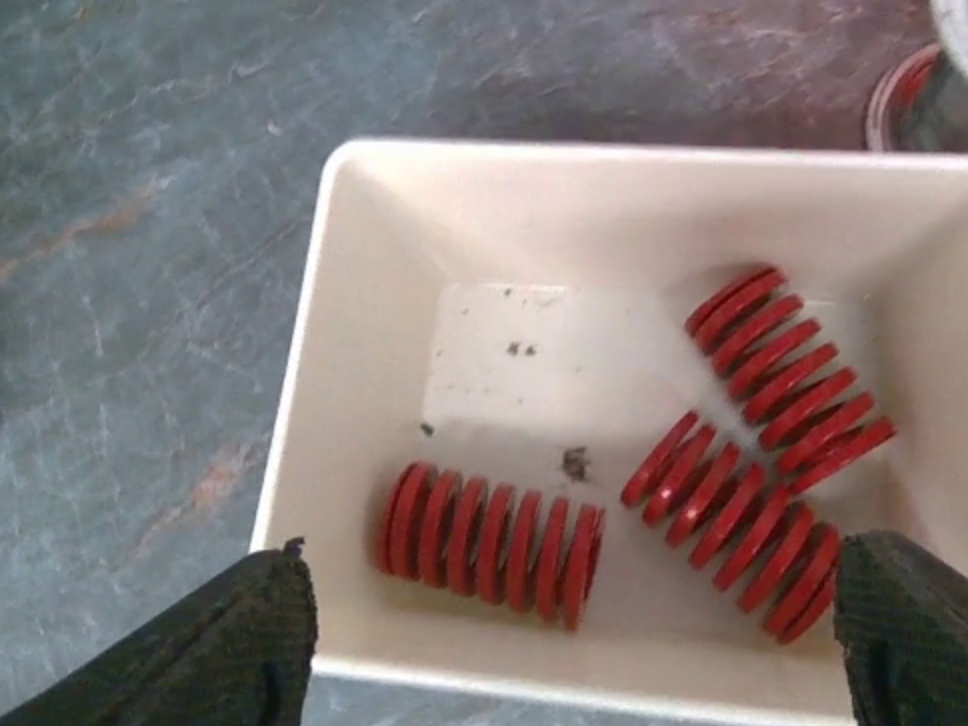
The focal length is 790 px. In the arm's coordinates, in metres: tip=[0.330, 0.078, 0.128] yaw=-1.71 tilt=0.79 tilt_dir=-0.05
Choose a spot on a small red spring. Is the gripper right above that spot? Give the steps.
Small red spring: pixel (453, 533)
Spot straight below the gripper: (585, 585)
Offset right in the picture ≈ -0.032 m
Offset up in the picture ≈ 0.012 m
Picture right, in the arm's axes = (cos(yaw), sin(yaw)) = (cos(-1.71), sin(-1.71)) = (-0.139, -0.990)
Picture up, in the arm's axes = (-sin(yaw), cos(yaw)) = (0.990, -0.139)
Move = offset right × picture right + offset up × picture up = -0.032 × (-0.139, -0.990) + 0.012 × (0.990, -0.139) = (0.016, 0.030) m
New position = tip + move = (0.330, 0.078) + (0.016, 0.030) = (0.346, 0.108) m
Length of the move = √(0.016² + 0.030²) = 0.034 m
Lined up (within 0.02 m)? 0.034 ≥ 0.02, so no
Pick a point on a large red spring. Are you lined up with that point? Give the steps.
Large red spring: pixel (719, 497)
Spot straight below the gripper: (585, 585)
Offset right in the picture ≈ 0.032 m
Offset up in the picture ≈ 0.020 m
Picture right, in the arm's axes = (cos(yaw), sin(yaw)) = (cos(-1.71), sin(-1.71)) = (-0.139, -0.990)
Picture up, in the arm's axes = (-sin(yaw), cos(yaw)) = (0.990, -0.139)
Move = offset right × picture right + offset up × picture up = 0.032 × (-0.139, -0.990) + 0.020 × (0.990, -0.139) = (0.015, -0.034) m
New position = tip + move = (0.330, 0.078) + (0.015, -0.034) = (0.345, 0.044) m
Length of the move = √(0.015² + (-0.034)²) = 0.037 m
Lined up (within 0.02 m)? 0.037 ≥ 0.02, so no
